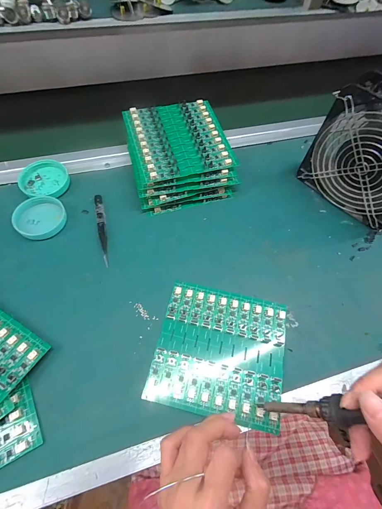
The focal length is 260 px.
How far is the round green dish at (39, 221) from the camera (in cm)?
35.9
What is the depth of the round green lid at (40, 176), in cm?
38.9
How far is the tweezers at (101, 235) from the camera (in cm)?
35.9
